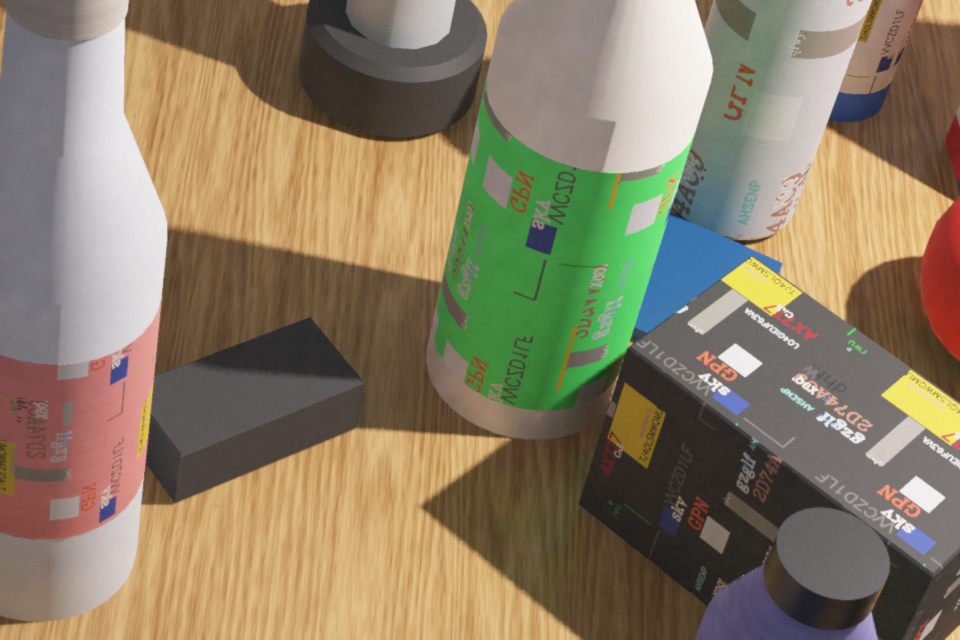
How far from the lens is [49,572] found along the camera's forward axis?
2.207ft

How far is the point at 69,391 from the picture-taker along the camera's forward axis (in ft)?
2.026

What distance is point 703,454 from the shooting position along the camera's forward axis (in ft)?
2.305

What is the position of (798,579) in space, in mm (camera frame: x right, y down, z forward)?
(81, 66, 577)

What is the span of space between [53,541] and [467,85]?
0.926ft

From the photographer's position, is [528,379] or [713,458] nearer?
[713,458]

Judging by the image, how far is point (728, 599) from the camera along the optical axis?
23.96 inches

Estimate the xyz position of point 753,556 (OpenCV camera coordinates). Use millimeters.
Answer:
(85, 74, 709)

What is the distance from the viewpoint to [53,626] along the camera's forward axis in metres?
0.689

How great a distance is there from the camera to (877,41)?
2.936 feet

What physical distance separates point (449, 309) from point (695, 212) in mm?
137

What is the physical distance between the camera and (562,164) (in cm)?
68.7

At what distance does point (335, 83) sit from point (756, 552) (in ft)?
0.854

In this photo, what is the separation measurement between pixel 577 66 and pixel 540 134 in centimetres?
2.6

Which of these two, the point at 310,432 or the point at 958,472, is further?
the point at 310,432

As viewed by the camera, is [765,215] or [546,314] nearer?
[546,314]

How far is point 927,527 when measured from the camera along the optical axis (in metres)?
0.671

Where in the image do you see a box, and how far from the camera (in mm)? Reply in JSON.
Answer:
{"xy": [249, 408], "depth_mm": 731}
